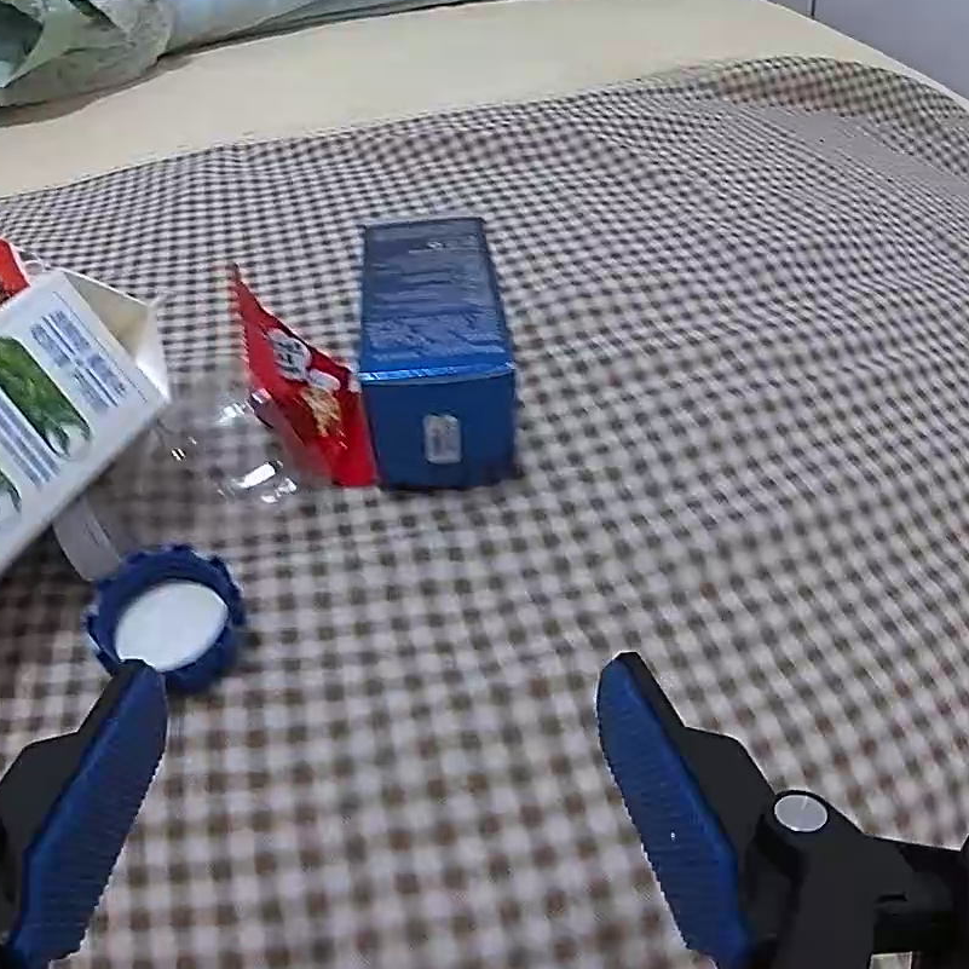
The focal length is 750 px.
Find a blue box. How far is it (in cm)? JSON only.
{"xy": [433, 368], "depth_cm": 27.1}
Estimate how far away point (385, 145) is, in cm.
56.0
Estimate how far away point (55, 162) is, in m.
0.653
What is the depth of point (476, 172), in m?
0.511
